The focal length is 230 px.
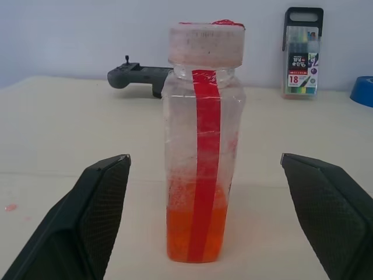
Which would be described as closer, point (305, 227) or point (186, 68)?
point (305, 227)

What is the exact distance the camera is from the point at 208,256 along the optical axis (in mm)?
167

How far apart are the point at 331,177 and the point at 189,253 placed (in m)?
0.124

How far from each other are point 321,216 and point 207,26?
3.54 inches

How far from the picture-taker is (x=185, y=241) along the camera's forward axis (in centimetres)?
15.8

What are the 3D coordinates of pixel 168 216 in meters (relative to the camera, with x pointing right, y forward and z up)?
(-0.012, 0.152, -0.050)

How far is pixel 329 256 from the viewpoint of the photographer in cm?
7.0

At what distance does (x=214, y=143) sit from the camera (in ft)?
0.404

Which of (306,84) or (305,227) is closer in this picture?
(305,227)

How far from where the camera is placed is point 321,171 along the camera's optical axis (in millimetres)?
75

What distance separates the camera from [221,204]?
14.4 cm

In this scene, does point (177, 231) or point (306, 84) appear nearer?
point (177, 231)

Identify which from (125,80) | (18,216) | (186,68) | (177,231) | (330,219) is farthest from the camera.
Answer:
(125,80)

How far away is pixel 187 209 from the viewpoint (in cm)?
14.5

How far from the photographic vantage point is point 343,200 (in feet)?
0.211

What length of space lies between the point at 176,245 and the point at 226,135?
92 millimetres

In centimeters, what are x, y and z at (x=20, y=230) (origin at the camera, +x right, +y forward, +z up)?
(-14.0, 19.2, -7.7)

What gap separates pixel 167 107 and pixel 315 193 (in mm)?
77

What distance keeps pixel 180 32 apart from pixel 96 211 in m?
0.087

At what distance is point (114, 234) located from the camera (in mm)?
81

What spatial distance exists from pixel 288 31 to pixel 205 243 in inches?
20.58

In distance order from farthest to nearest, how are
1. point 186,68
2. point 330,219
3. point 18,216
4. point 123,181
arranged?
point 18,216
point 186,68
point 123,181
point 330,219

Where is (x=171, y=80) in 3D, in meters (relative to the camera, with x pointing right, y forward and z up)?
(-0.008, 0.123, 0.032)
